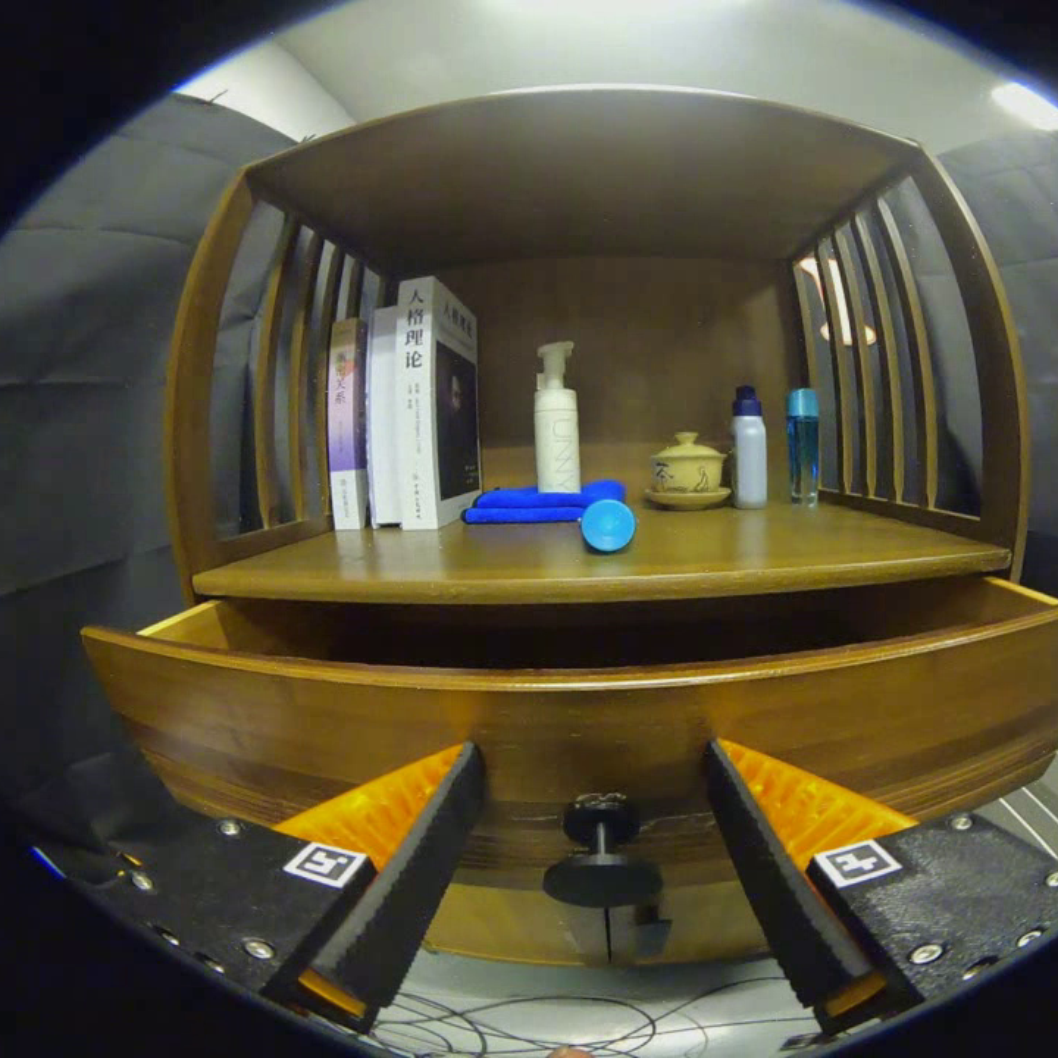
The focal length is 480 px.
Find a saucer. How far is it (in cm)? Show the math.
Location: (688, 501)
Endpoints: (647, 498), (726, 498)
Size in pixels = 726 - 647 = 79 px
Real size ≈ 7.9 cm
Distance from the camera = focal length · real size / size in pixels = 480 · 7.9 / 79 = 48.0 cm
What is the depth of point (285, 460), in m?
0.37
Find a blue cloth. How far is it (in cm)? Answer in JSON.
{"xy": [517, 501], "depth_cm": 43.5}
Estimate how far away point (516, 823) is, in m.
0.15
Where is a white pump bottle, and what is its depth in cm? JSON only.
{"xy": [557, 420], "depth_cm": 45.9}
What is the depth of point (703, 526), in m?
0.37
